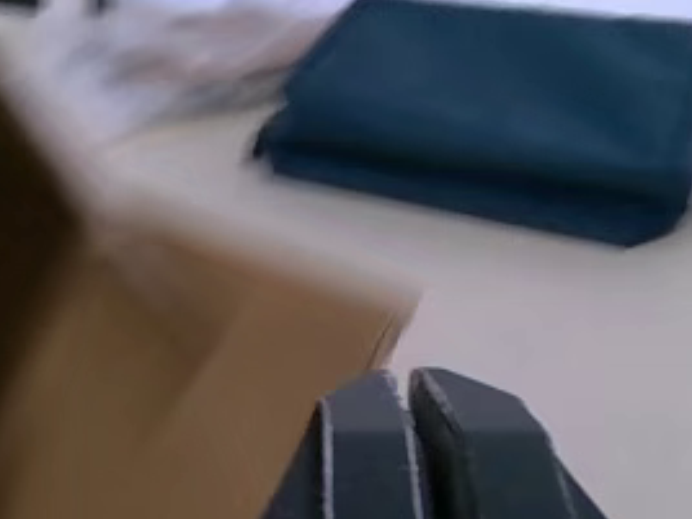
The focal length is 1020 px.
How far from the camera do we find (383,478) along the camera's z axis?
0.237 ft

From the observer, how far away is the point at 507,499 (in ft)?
0.231

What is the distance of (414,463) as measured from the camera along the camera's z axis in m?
0.075

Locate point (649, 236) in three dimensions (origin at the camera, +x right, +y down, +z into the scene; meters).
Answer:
(0.157, -0.011, 0.545)

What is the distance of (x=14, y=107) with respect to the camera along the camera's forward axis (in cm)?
16.9

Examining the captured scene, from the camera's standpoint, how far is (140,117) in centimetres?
65.5

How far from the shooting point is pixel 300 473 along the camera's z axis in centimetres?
7.5

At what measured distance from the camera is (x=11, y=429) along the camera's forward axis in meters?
0.180

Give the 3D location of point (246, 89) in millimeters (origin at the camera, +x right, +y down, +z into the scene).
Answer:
(-69, -114, 701)

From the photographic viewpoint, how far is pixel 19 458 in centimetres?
18.0

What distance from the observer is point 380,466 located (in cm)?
7.4
